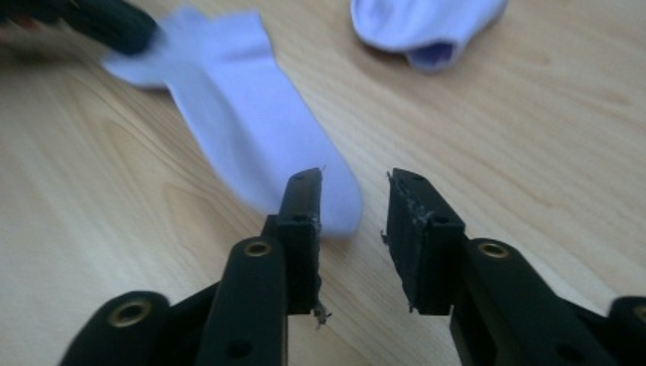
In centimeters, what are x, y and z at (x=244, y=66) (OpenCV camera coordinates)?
(-4.7, -7.1, 20.2)

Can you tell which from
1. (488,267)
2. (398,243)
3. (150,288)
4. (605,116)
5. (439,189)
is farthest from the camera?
(605,116)

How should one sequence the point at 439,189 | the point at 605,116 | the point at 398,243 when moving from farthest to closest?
the point at 605,116, the point at 439,189, the point at 398,243

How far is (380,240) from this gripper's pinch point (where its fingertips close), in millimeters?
52

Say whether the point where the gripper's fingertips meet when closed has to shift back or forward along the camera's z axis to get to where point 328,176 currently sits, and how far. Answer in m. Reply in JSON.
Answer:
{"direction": "forward", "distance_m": 0.057}

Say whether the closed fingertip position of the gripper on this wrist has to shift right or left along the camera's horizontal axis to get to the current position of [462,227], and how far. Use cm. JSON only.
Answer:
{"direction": "right", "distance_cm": 2.2}

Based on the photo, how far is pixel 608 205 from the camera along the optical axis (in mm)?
166

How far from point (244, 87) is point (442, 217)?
153 millimetres

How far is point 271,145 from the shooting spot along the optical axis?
0.176 meters

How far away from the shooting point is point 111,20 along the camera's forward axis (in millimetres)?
182

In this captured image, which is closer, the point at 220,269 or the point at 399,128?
the point at 220,269

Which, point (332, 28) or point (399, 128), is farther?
point (332, 28)

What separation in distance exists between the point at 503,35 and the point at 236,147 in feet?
0.627

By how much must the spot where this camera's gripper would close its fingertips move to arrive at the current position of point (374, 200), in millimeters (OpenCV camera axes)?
(17, 2, 53)

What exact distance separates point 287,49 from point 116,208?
135 millimetres

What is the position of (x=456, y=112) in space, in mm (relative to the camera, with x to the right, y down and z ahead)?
(78, -41, 191)

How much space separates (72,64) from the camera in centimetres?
20.5

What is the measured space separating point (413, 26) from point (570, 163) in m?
0.116

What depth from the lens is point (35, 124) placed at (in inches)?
7.25

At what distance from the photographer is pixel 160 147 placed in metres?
0.178

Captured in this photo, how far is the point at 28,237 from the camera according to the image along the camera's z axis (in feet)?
0.509

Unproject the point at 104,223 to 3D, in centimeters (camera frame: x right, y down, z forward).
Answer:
(-10.5, 2.0, 15.9)

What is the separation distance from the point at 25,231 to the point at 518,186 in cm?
24.4

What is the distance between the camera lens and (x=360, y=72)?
20.5cm

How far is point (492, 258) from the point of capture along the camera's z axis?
0.067m

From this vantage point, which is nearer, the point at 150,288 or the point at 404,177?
the point at 404,177

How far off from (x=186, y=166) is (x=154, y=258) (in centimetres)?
4.9
